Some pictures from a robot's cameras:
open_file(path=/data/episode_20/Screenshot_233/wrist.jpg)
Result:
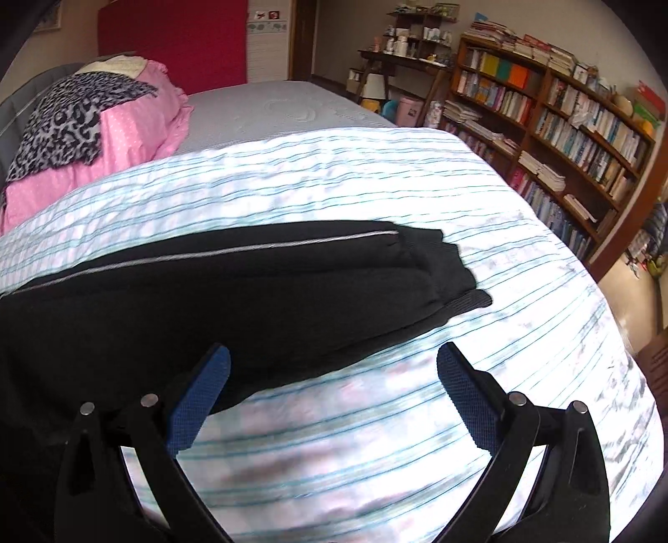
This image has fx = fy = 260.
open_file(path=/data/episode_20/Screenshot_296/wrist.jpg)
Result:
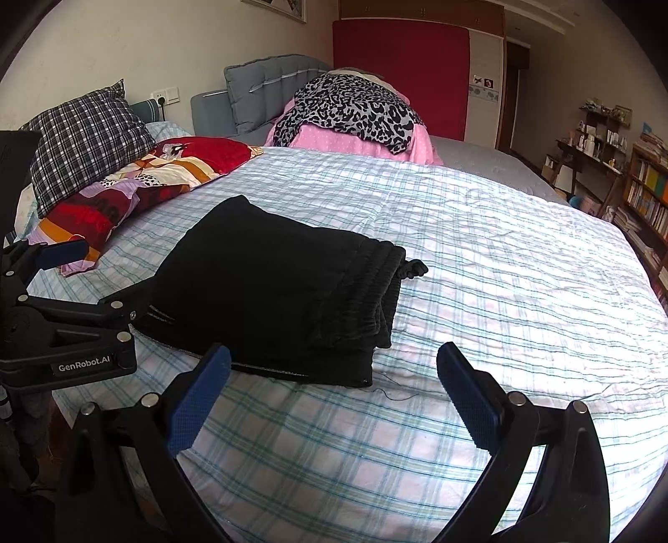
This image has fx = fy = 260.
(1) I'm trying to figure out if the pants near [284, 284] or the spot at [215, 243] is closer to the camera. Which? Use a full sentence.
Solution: Between the pants near [284, 284] and the spot at [215, 243], the one closer to the camera is the pants near [284, 284].
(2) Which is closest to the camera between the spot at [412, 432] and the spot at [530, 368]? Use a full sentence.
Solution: The nearer to the camera, of the spot at [412, 432] and the spot at [530, 368], is the spot at [412, 432].
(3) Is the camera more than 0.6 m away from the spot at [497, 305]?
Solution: Nope.
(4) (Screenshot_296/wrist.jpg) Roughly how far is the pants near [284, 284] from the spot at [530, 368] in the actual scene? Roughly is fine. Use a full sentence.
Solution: The pants near [284, 284] and the spot at [530, 368] are 0.29 m apart.
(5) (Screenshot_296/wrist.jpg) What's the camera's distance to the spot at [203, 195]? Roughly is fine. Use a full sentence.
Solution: Measured from the camera, the spot at [203, 195] is 0.53 m away.
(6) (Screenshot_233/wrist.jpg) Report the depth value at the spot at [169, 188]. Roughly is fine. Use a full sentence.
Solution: From where the picture was taken, the spot at [169, 188] is about 0.26 m away.
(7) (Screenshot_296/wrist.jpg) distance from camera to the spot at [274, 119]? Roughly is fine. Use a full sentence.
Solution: From where the picture was taken, the spot at [274, 119] is about 1.44 m away.
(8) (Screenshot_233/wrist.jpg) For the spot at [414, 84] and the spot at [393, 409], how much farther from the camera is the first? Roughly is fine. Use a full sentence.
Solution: Relative to the spot at [393, 409], the spot at [414, 84] is further back by 1.97 m.
